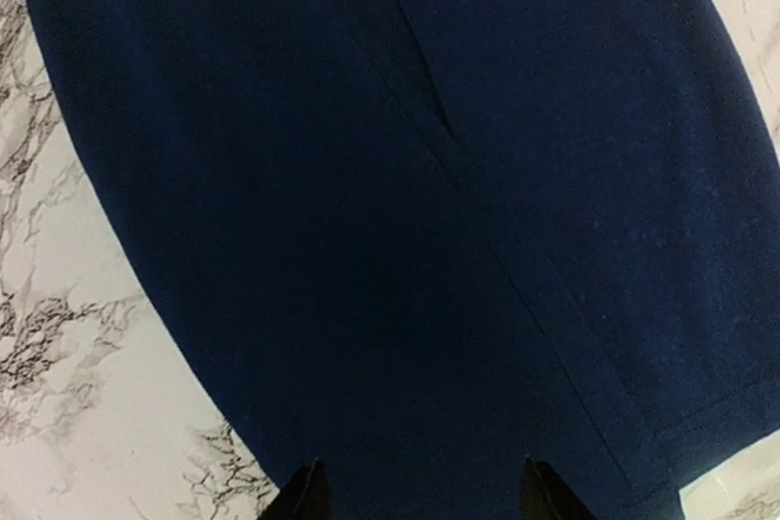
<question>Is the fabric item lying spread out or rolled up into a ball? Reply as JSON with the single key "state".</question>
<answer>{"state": "spread out"}</answer>
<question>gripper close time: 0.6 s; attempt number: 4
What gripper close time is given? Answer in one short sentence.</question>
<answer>The gripper close time is 0.6 s.</answer>
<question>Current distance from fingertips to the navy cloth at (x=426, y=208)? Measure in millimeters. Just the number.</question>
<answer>75</answer>
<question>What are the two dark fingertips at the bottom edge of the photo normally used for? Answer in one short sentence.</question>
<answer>They are gripper fingers, used for grasping and holding objects.</answer>
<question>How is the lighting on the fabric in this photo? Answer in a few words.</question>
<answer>Dim, with the fabric quite dark.</answer>
